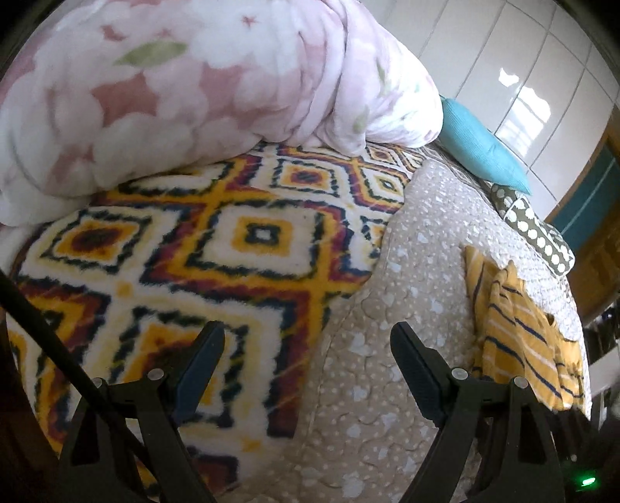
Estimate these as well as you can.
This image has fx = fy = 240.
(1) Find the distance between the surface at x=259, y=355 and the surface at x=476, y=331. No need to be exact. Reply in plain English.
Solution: Roughly 22 centimeters in a straight line.
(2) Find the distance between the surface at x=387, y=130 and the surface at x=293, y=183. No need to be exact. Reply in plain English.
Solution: Roughly 23 centimeters in a straight line.
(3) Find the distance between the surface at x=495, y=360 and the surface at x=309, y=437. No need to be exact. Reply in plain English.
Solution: Roughly 17 centimeters in a straight line.
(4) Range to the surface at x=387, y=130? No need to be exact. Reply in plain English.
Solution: Estimated at 35 centimeters.
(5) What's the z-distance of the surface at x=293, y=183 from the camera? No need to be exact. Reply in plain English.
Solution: Maybe 26 centimeters.
